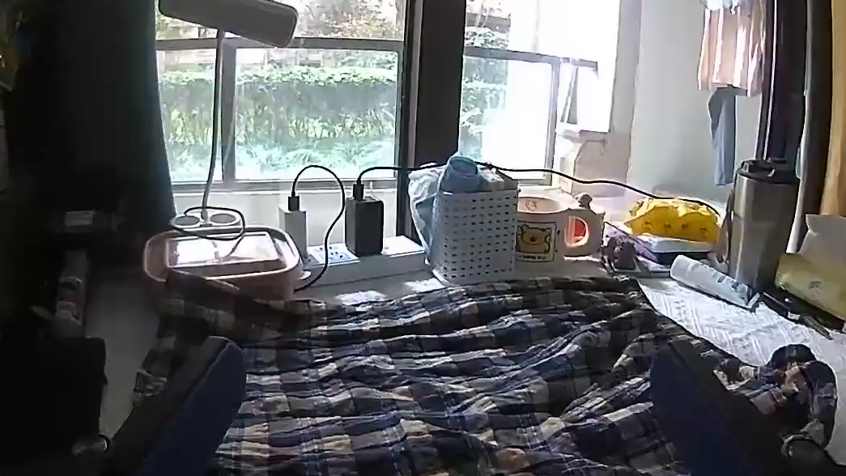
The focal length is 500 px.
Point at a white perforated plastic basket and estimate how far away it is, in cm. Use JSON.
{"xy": [474, 228], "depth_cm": 57.4}
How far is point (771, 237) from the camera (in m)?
0.511
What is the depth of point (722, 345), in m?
0.427
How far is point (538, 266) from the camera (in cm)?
63.0
